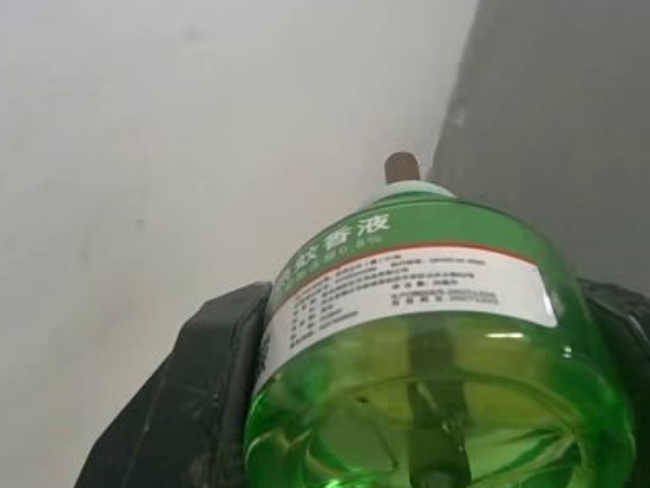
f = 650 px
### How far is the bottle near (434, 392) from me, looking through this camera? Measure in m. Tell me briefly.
The distance between the lens and the bottle near (434, 392) is 0.065 m.

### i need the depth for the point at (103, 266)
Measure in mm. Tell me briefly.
From the lens, the point at (103, 266) is about 245 mm away.

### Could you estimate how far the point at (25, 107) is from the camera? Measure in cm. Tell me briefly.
In camera coordinates, the point at (25, 107) has a depth of 19.3 cm.

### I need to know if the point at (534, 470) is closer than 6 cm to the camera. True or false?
false

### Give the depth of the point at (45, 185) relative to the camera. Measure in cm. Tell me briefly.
The point at (45, 185) lies at roughly 20.9 cm from the camera.

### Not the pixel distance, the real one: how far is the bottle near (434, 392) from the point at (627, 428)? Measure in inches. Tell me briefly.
A string stretched from the bottle near (434, 392) to the point at (627, 428) would measure 0.9 in.

